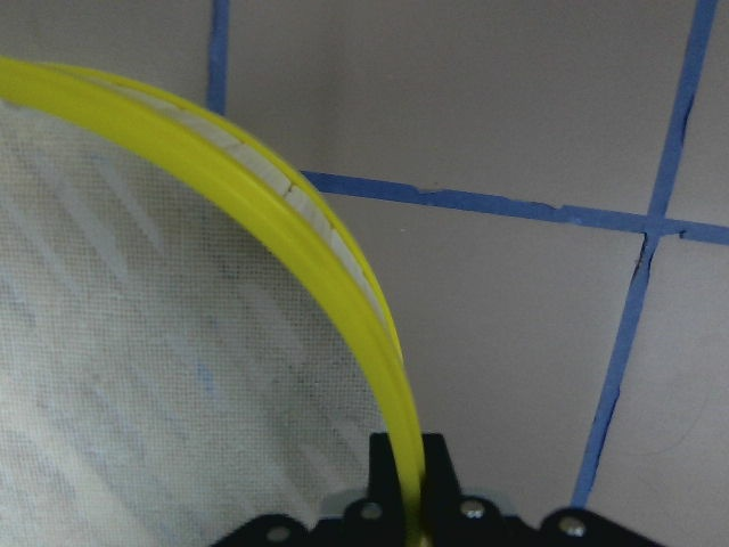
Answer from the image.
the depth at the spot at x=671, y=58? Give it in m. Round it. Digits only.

0.26

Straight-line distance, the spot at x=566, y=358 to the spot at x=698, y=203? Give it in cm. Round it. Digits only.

11

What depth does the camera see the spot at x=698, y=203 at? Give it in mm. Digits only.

279

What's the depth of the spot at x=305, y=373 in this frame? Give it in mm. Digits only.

164

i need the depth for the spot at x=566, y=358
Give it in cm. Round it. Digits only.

30

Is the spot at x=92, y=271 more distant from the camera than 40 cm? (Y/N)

N

